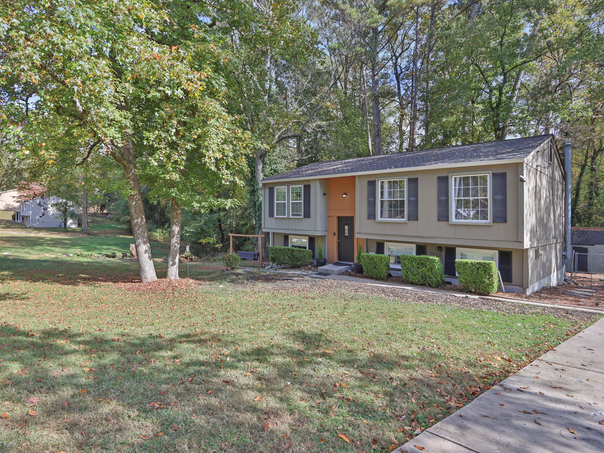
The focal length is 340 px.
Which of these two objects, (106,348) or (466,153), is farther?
(466,153)

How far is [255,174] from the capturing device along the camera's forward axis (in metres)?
20.2

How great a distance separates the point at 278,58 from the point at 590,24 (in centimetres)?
1885

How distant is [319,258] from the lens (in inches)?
642

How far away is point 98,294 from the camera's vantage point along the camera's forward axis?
933 cm

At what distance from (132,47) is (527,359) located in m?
9.90

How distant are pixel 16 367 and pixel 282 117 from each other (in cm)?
1501

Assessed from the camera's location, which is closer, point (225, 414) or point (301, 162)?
point (225, 414)

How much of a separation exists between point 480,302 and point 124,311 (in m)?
9.11

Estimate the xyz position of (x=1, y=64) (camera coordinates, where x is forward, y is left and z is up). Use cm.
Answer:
(620, 592, 320)

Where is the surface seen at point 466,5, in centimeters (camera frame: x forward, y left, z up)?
(2266, -1081, 1461)

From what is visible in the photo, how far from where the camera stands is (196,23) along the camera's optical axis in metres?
10.5

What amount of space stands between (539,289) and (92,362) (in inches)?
541

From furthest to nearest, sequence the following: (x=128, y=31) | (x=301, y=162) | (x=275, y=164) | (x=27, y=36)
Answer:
(x=301, y=162), (x=275, y=164), (x=128, y=31), (x=27, y=36)

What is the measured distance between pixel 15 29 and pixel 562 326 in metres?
12.7

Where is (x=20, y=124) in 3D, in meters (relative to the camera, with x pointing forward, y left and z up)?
(7.07, 6.28, 2.28)

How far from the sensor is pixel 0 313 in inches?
272

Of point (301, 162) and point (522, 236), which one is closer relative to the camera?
point (522, 236)

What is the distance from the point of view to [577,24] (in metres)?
19.2

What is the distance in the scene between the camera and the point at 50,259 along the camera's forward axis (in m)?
17.1

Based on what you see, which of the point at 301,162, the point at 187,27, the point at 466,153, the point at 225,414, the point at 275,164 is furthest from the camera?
the point at 301,162

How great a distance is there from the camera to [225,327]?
6532mm

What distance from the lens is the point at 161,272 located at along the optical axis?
1437 centimetres
